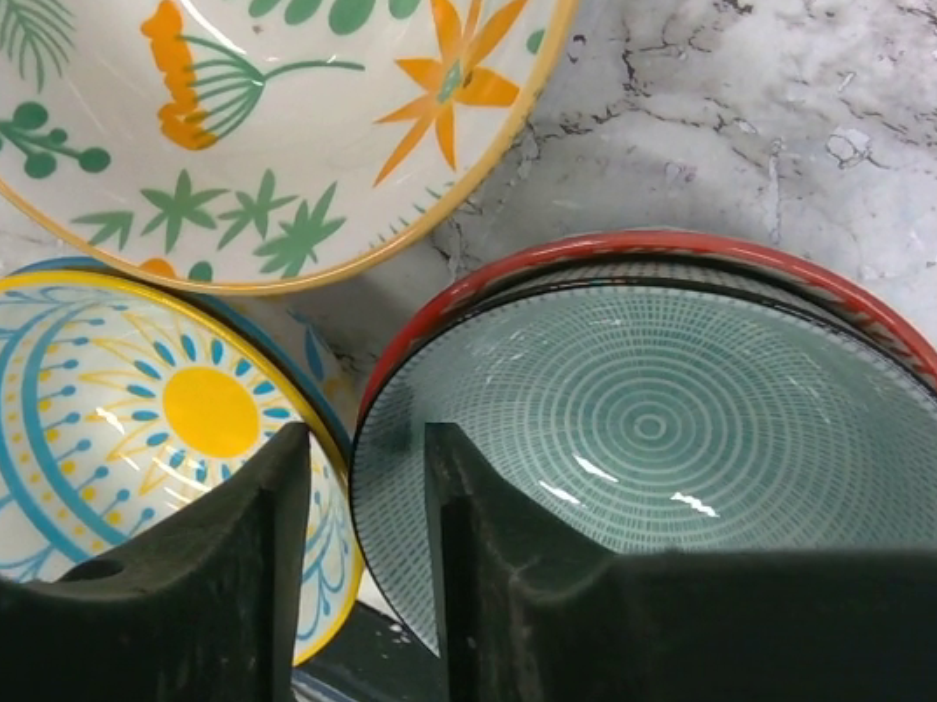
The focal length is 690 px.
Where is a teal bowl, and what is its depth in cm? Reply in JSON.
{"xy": [666, 416], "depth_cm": 15.8}
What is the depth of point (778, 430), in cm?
14.4
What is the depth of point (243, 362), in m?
0.192
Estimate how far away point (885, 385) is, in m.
0.108
